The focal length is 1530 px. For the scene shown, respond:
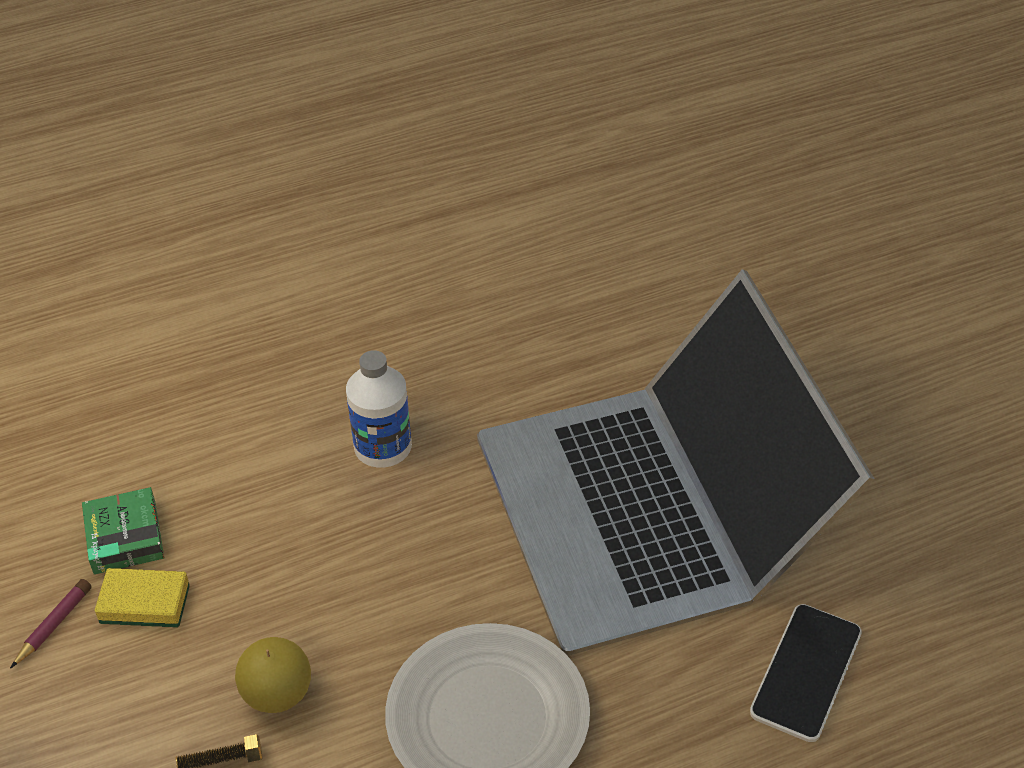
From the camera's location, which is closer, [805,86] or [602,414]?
[602,414]

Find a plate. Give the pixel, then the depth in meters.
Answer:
(487, 702), 1.555 meters

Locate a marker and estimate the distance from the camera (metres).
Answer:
(53, 620), 1.619 metres

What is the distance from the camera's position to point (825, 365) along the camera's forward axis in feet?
6.143

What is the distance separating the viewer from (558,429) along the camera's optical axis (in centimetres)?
179.1

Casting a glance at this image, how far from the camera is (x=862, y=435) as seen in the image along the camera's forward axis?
1.795 meters

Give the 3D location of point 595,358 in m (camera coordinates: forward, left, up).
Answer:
(1.886, -0.103, 0.031)

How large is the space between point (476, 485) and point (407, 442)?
0.096 m

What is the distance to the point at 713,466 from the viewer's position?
1.713m

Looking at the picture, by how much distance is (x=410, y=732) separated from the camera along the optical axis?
1.525 m

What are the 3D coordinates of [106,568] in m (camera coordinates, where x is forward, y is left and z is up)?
(1.672, 0.444, -0.202)

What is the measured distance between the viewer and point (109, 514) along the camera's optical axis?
1696mm

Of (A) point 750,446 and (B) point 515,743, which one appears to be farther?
(A) point 750,446

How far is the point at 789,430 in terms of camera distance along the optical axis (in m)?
1.628

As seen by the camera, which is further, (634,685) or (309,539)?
(309,539)

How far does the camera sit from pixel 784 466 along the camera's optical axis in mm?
1624

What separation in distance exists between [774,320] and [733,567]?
0.274m

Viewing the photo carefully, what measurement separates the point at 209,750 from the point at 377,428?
40.4cm

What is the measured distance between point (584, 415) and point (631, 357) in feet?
0.402
